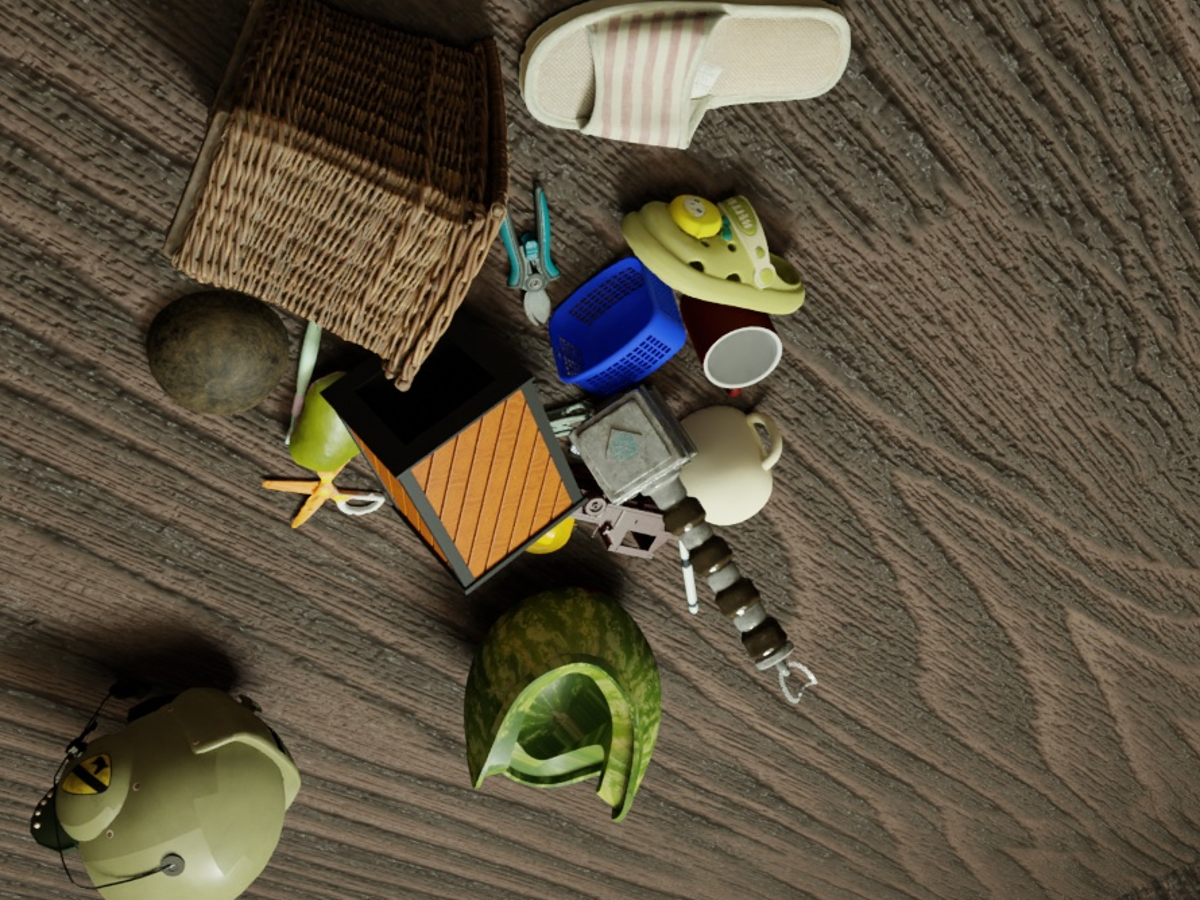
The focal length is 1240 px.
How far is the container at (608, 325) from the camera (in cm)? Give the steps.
Opposite edges: (556, 370), (673, 293)
Real size across the line of sight ≈ 12.5 cm
Apparent size = √((673 − 556)² + (370 − 293)²) = 140 px
Distance = focal length × real size / apparent size = 1240 × 12.5 / 140 = 110.7 cm
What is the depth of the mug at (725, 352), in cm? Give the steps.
Opposite edges: (691, 344), (782, 345)
Real size across the line of sight ≈ 8.4 cm
Apparent size = √((782 − 691)² + (345 − 344)²) = 91 px
Distance = focal length × real size / apparent size = 1240 × 8.4 / 91 = 114.5 cm
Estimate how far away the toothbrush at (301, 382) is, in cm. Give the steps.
Opposite edges: (314, 321), (290, 443)
Real size across the line of sight ≈ 11.3 cm
Apparent size = √((314 − 290)² + (443 − 321)²) = 124 px
Distance = focal length × real size / apparent size = 1240 × 11.3 / 124 = 113.0 cm
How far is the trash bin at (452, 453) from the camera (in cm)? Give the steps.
Opposite edges: (364, 361), (497, 572)
Real size across the line of sight ≈ 22.1 cm
Apparent size = √((497 − 364)² + (572 − 361)²) = 249 px
Distance = focal length × real size / apparent size = 1240 × 22.1 / 249 = 110.1 cm
